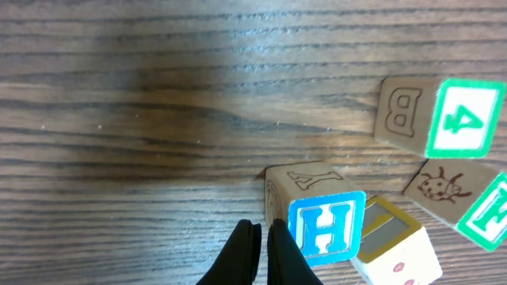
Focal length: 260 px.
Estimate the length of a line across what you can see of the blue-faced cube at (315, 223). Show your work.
Actual span: about 4.2 cm
Edges: (315, 162), (315, 265)
Apparent span = 265 - 162 = 103 px
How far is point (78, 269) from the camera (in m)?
0.111
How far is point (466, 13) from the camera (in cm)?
11.7
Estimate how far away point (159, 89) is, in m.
0.099
